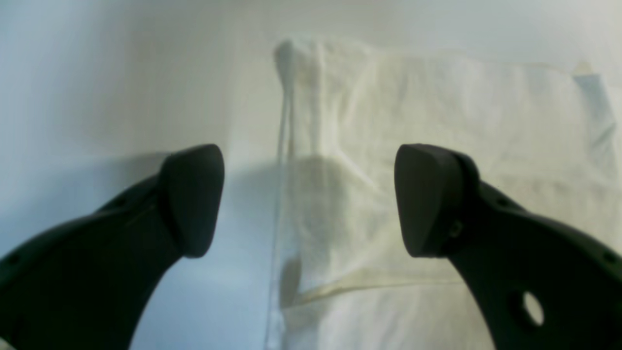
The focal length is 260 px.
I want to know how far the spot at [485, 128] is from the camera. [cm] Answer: around 18.1 centimeters
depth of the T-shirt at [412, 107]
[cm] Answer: around 17.3 centimeters
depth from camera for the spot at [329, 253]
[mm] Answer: around 144 millimeters
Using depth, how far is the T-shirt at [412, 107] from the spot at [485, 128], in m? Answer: around 0.056 meters
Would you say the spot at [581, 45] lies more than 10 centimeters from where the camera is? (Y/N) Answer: Y
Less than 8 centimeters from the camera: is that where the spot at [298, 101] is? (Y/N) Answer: N
